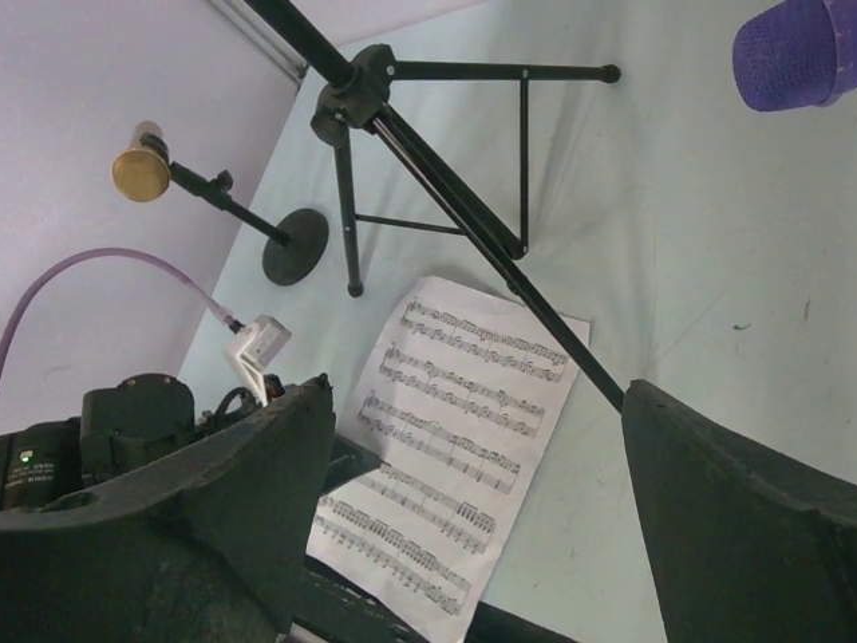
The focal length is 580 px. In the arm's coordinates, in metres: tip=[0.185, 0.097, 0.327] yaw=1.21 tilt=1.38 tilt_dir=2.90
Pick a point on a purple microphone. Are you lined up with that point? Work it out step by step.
Purple microphone: pixel (818, 46)
Going straight down, the gripper lands at: (724, 521)
Offset right in the image ≈ 0.108 m
Offset up in the image ≈ 0.151 m
Image right, in the arm's axes = (cos(yaw), sin(yaw)) = (cos(1.21), sin(1.21)) = (0.353, 0.936)
Image up, in the arm's axes = (-sin(yaw), cos(yaw)) = (-0.936, 0.353)
Move = offset right · image right + offset up · image up = 0.108 · (0.353, 0.936) + 0.151 · (-0.936, 0.353) = (-0.103, 0.154) m
Target = tip + move = (0.185, 0.097) + (-0.103, 0.154) = (0.082, 0.251) m
Length of the move = √((-0.103)² + 0.154²) = 0.185 m
Lined up (within 0.02 m)? 0.185 ≥ 0.02, so no
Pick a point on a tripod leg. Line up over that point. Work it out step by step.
Tripod leg: pixel (346, 188)
Going straight down, the gripper lands at: (724, 521)
Offset right in the image ≈ -0.219 m
Offset up in the image ≈ 0.256 m
Image right, in the arm's axes = (cos(yaw), sin(yaw)) = (cos(1.21), sin(1.21)) = (0.353, 0.936)
Image up, in the arm's axes = (-sin(yaw), cos(yaw)) = (-0.936, 0.353)
Move = offset right · image right + offset up · image up = -0.219 · (0.353, 0.936) + 0.256 · (-0.936, 0.353) = (-0.317, -0.115) m
Target = tip + move = (0.185, 0.097) + (-0.317, -0.115) = (-0.132, -0.018) m
Length of the move = √((-0.317)² + (-0.115)²) = 0.337 m
Lined up before the move (within 0.02 m)? 0.337 ≥ 0.02, so no
